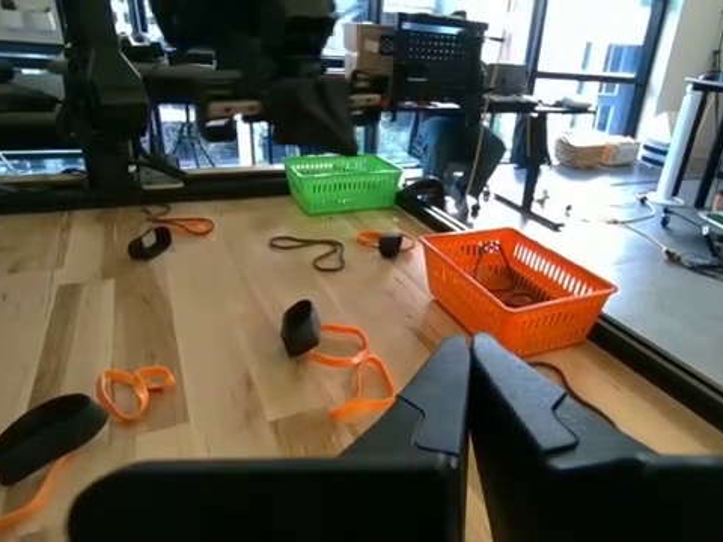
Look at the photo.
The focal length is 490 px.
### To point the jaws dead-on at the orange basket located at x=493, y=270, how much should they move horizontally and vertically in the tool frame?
It's 5.7 cm to the right and 12.1 cm down.

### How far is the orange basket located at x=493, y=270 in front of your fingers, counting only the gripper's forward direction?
37.7 cm more.

